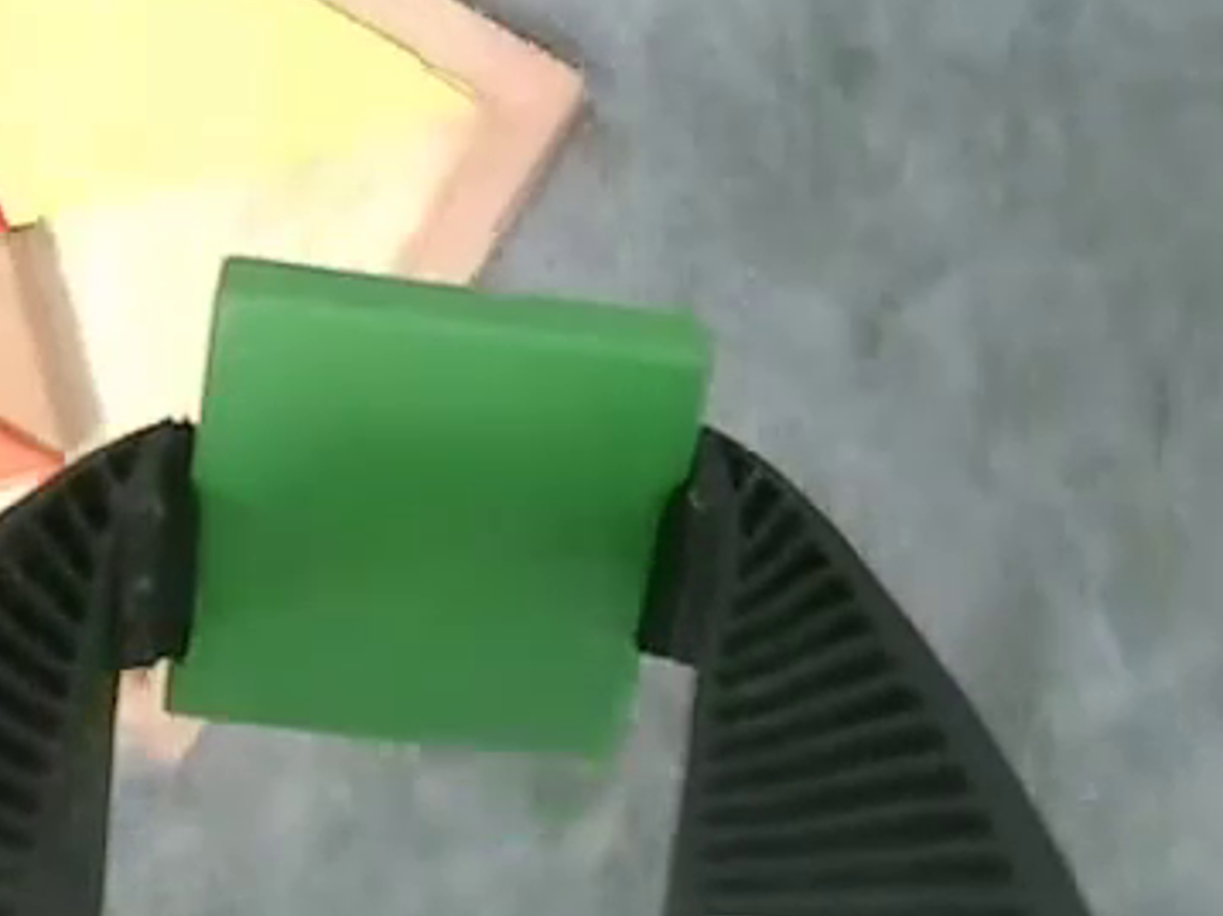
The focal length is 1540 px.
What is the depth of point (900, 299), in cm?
24.5
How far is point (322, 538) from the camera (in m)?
0.129
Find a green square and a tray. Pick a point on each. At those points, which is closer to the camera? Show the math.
Green square: at (432, 514), depth ≈ 12.9 cm
Tray: at (534, 114), depth ≈ 22.9 cm
Comparison: 12.9 < 22.9
Closer to the camera: green square
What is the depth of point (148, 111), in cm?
23.0
